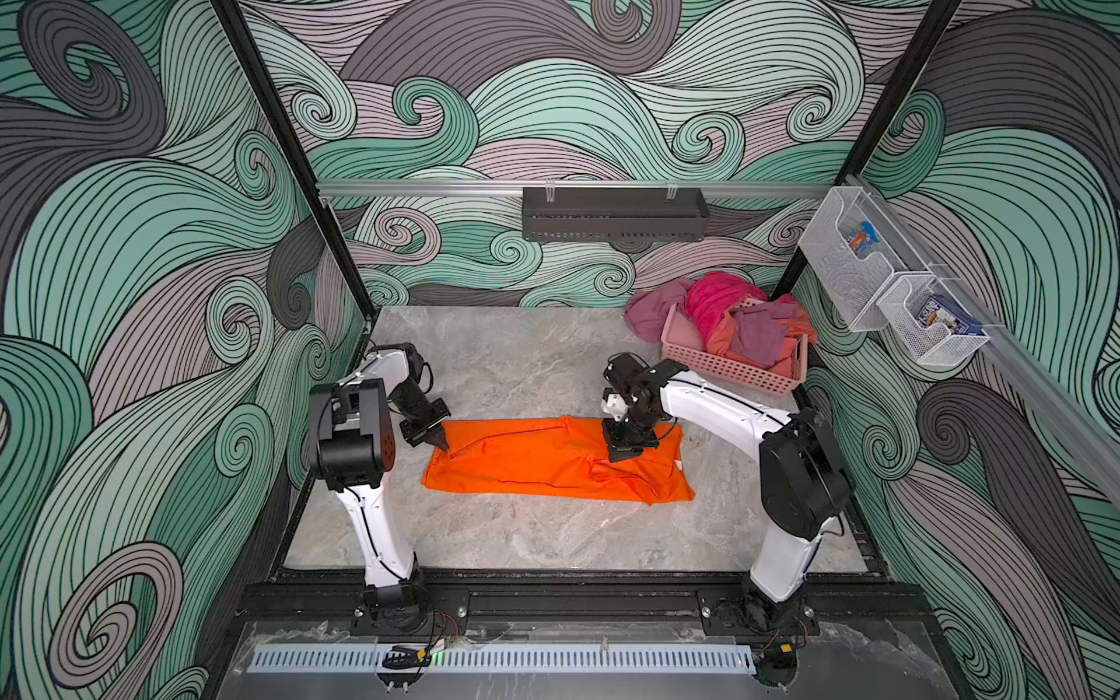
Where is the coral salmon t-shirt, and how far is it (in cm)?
(719, 341), 108.9 cm
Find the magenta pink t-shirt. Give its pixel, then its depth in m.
(710, 296), 1.106 m
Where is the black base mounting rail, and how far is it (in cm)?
(445, 609), 75.6 cm
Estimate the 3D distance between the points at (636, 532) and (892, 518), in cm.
51.0
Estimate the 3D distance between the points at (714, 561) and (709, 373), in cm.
44.3
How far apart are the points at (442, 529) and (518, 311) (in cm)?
62.5
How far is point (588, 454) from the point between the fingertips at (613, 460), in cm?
7.3
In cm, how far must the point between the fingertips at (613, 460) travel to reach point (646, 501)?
10.5
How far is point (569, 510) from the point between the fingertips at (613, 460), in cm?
13.6
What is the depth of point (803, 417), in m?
0.508
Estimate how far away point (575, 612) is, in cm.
76.3
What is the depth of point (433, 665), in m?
0.706
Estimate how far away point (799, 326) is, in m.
1.077
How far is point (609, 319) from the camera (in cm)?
121.9
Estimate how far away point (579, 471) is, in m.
0.912
